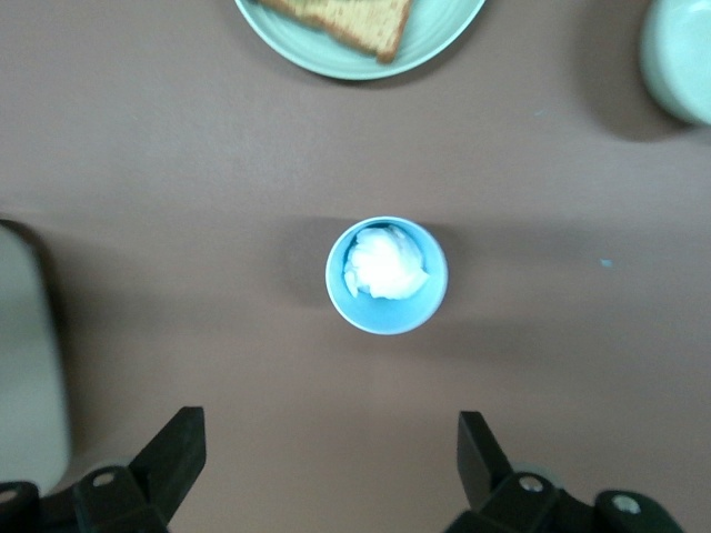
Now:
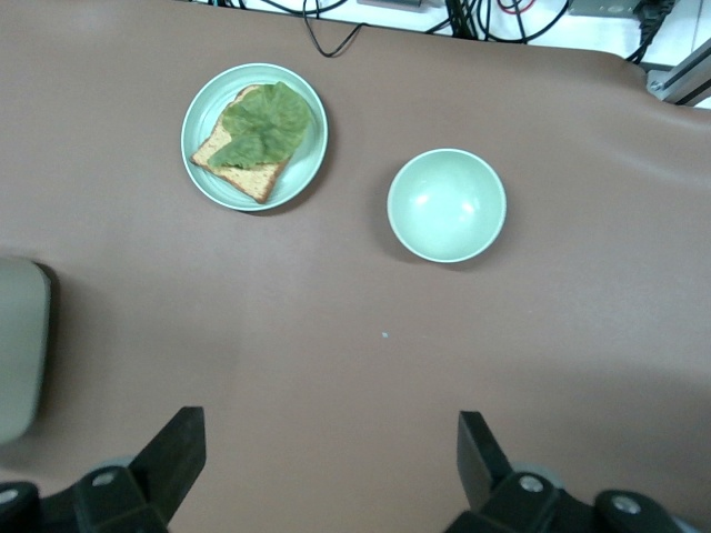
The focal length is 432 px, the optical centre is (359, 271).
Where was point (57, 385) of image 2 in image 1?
[90, 403]
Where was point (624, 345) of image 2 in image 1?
out of view
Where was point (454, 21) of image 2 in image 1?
out of view
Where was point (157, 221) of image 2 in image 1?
[195, 120]
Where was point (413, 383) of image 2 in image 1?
[650, 332]
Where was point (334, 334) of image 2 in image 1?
[525, 274]
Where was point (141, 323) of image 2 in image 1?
[204, 295]
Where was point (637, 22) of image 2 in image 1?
out of view
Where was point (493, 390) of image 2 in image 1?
out of view
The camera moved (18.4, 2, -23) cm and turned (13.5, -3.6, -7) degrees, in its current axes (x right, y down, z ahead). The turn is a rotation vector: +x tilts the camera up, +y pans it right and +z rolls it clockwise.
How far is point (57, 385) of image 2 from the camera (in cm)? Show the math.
In image 1: (90, 403)
Lens distortion: small
With the camera's turn undone = (90, 403) rotated by (-13.5, 3.6, 7) degrees = (82, 481)
Parallax in y = 481 - 385 = 96 px
Pixels from centre = 481 - 271 = 210 px
Depth = (focal length × move down - pixels from centre × move ahead) / parallax = (432 × 2 - 210 × (-23)) / 96 = (864 - (-4830)) / 96 = 5694 / 96 = 59.3 cm
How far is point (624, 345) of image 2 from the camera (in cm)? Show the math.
In image 1: out of view, so can't triangulate
Estimated depth ≈ 52.5 cm
